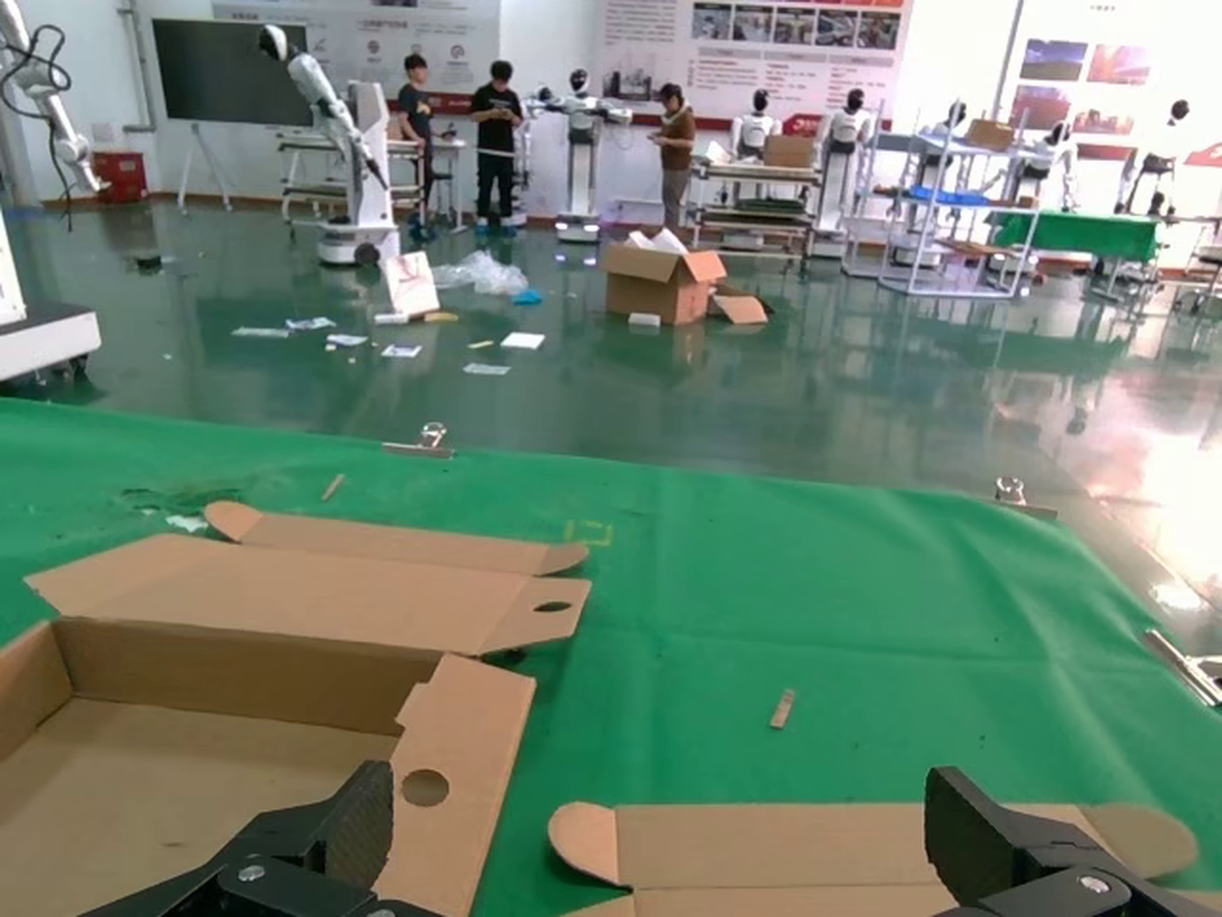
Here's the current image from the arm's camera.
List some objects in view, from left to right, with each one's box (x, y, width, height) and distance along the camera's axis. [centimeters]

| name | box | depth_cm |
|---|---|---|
| green table | [0, 401, 1222, 516] | 51.4 |
| open cardboard box | [0, 504, 590, 413] | 40.8 |
| white humanoid robot | [0, 0, 101, 382] | 269.1 |
| red box | [94, 153, 55, 51] | 597.5 |
| black display board | [153, 19, 160, 107] | 580.0 |
| white humanoid robot | [260, 25, 141, 241] | 506.1 |
| metal binder clip | [384, 422, 70, 36] | 79.8 |
| clear plastic bag | [433, 250, 96, 46] | 487.5 |
| white humanoid robot | [527, 69, 105, 176] | 586.7 |
| open cardboard box | [548, 802, 651, 115] | 34.1 |
| open cardboard box | [601, 245, 125, 80] | 429.2 |
| white humanoid robot | [731, 90, 52, 72] | 549.9 |
| white humanoid robot | [813, 90, 60, 168] | 526.6 |
| green table | [995, 210, 164, 52] | 439.0 |
| white humanoid robot | [1115, 99, 76, 117] | 510.5 |

